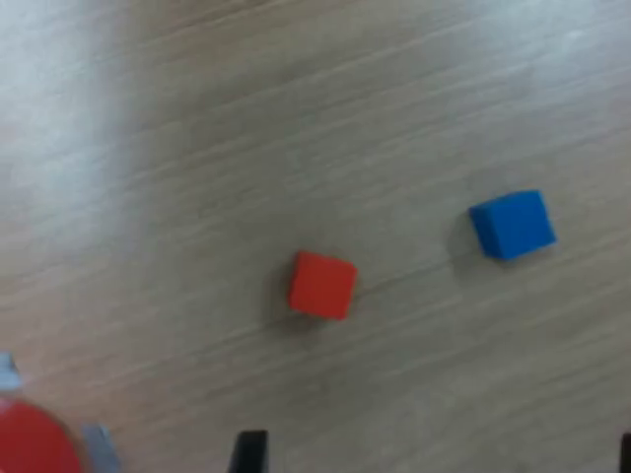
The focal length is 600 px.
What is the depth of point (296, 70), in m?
0.286
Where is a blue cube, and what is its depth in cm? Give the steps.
Position in the image: (512, 225)
Endpoints: (478, 238), (547, 213)
Apparent size = sqrt((547 - 478)^2 + (238 - 213)^2) = 73 px
Real size: about 3.4 cm
Distance from the camera = focal length * real size / apparent size = 600 * 3.4 / 73 = 27.9 cm
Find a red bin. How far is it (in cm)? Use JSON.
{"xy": [35, 445], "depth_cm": 23.9}
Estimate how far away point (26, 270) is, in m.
0.276
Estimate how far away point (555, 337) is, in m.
0.303
